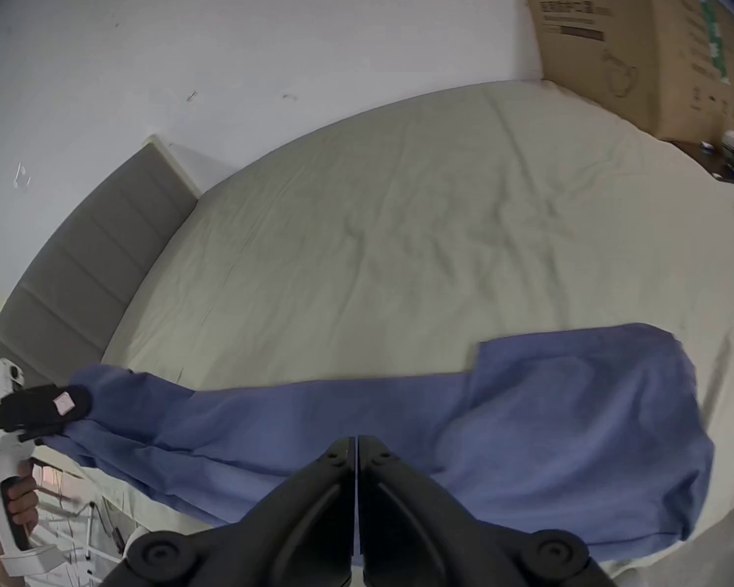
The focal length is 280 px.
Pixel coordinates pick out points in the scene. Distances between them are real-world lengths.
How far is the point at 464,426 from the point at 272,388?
0.189 m

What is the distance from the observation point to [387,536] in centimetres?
6.1

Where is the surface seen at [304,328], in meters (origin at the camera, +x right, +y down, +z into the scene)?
(-0.069, 0.039, 0.303)

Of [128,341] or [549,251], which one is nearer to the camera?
[549,251]

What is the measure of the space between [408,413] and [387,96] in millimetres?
1018

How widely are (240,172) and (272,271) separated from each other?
814mm

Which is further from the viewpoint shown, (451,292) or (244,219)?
(244,219)

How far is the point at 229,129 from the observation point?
2.983 ft

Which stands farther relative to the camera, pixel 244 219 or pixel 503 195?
pixel 244 219

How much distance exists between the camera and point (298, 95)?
2.744 feet

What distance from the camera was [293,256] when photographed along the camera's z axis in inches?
15.96

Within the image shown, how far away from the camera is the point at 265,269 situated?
0.412 metres

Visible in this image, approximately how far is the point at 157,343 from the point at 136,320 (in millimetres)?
227

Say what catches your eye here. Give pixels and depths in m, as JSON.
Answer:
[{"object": "shirt", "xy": [547, 432], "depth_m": 0.150}]

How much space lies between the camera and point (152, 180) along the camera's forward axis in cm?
82.5

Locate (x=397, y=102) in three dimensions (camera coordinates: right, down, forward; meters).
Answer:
(0.111, -0.665, 0.832)

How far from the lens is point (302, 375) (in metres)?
0.265

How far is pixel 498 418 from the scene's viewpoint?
171mm
